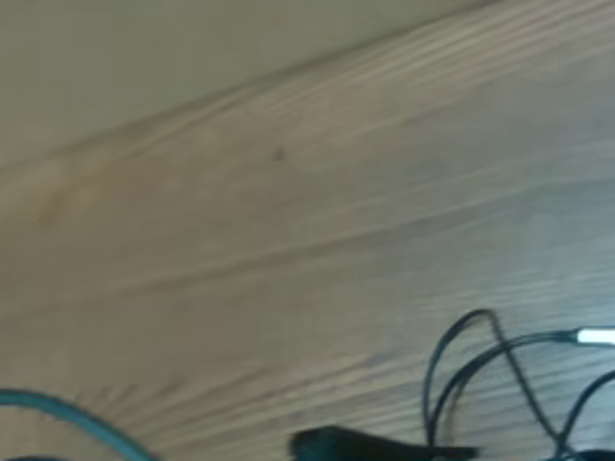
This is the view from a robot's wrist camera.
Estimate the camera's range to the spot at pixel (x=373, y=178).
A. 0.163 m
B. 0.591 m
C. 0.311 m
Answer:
B
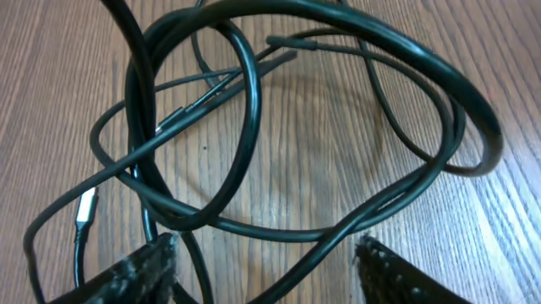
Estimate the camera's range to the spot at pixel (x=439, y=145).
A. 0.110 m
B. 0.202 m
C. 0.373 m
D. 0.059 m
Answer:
B
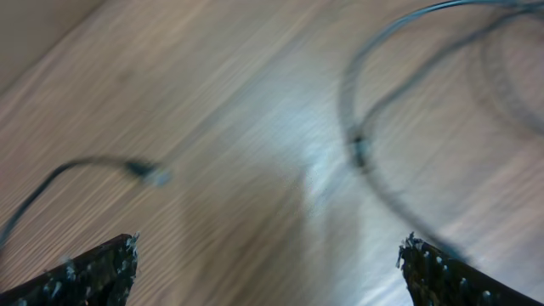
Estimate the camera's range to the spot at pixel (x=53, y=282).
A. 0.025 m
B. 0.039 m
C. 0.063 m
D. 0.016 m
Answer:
C
